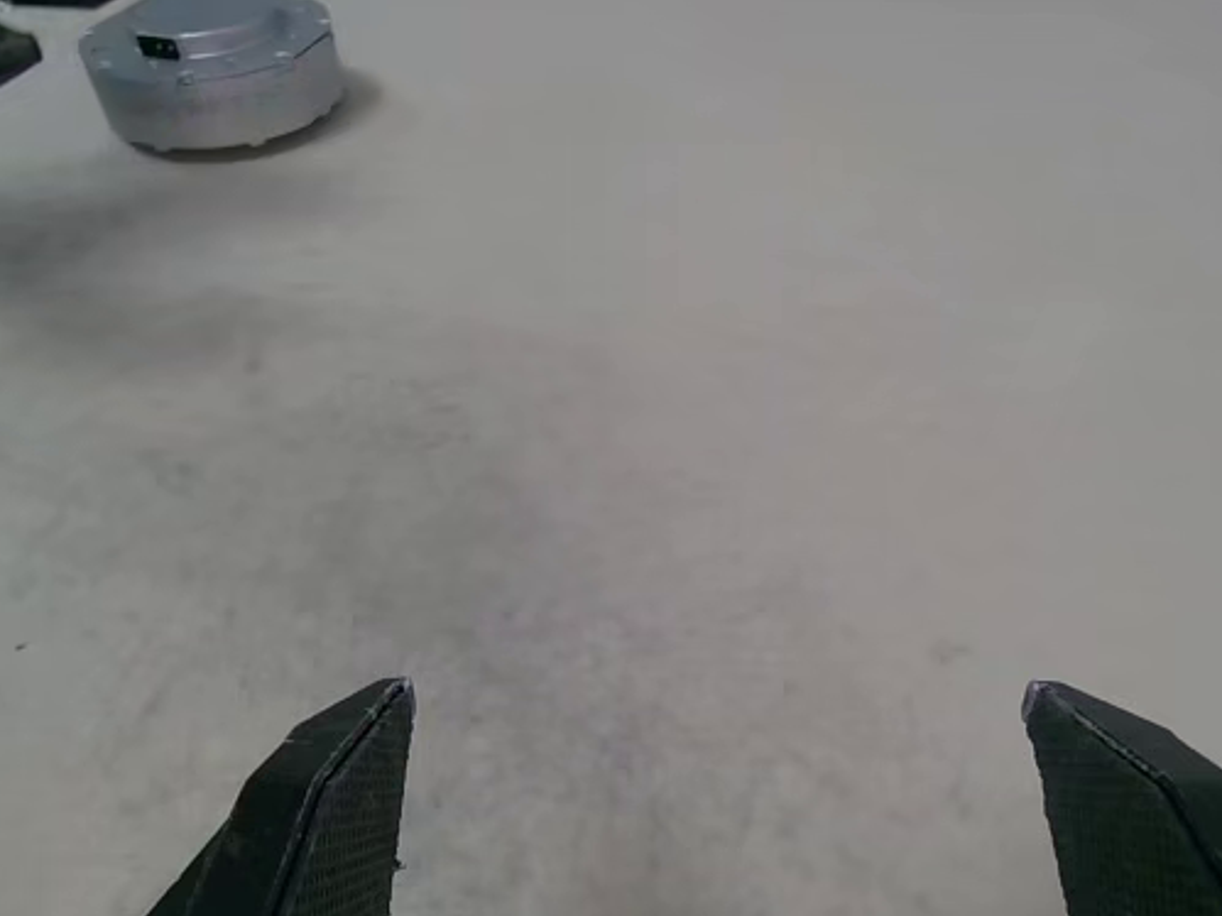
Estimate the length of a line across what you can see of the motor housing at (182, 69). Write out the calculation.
True size ≈ 8.6 cm
Endpoints: (89, 80), (335, 53)
Size in pixels = √((335 − 89)² + (80 − 53)²) = 247 px
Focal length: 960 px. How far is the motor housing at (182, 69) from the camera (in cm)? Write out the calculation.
Depth = focal length × true size ÷ size in pixels = 960 × 8.6 ÷ 247 = 33.4 cm
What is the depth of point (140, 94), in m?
0.331
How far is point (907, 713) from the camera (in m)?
0.178
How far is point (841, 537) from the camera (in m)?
0.211
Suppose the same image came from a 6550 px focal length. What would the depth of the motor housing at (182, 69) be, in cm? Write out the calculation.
Depth = focal length × true size ÷ size in pixels = 6550 × 8.6 ÷ 247 = 228.1 cm
